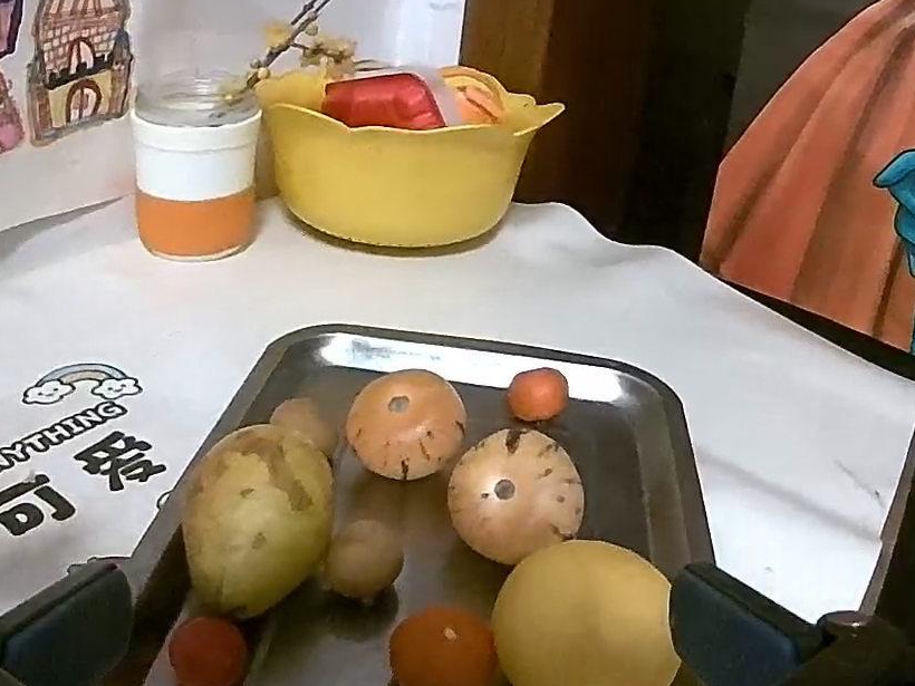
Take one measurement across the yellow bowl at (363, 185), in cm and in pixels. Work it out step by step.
Real span ≈ 17.0 cm
Edge pixels: (271, 160), (524, 156)
Span in the image = √((524 - 271)² + (160 - 156)²) = 253 px
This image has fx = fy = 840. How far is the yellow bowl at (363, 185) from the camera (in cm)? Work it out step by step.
Distance from the camera = focal length × real span / span in the image = 840 × 17.0 / 253 = 56.4 cm
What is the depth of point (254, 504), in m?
0.263
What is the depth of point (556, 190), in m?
0.735
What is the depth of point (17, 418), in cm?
36.5
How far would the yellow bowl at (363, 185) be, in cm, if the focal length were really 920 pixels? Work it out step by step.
Distance from the camera = focal length × real span / span in the image = 920 × 17.0 / 253 = 61.8 cm
